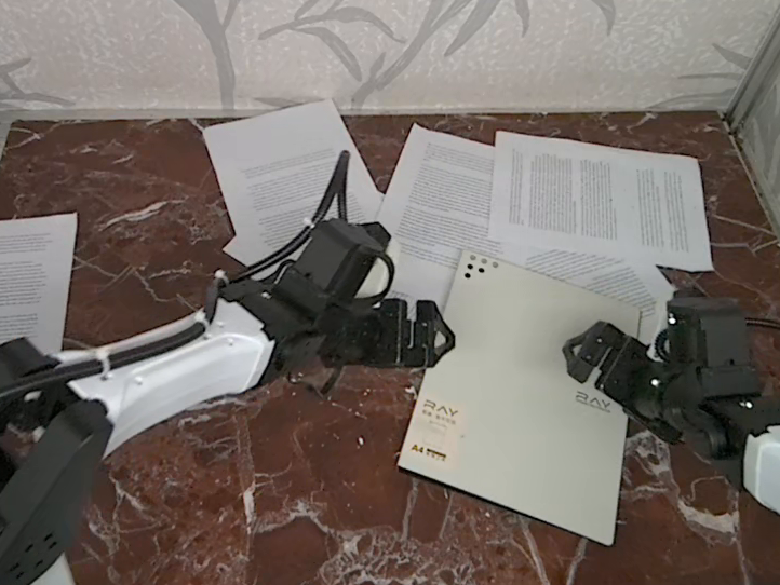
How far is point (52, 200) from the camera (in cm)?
113.7
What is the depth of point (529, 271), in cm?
105.9
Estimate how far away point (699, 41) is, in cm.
118.6
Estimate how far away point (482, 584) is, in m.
0.817
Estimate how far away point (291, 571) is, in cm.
82.6
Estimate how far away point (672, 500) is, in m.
0.872
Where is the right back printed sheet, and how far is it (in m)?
(646, 206), 1.138 m
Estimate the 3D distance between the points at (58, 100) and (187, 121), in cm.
21.0
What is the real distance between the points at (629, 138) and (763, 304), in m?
0.310
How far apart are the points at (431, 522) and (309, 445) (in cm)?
15.7
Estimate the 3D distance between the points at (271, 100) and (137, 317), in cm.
41.7
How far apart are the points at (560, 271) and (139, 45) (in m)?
0.680
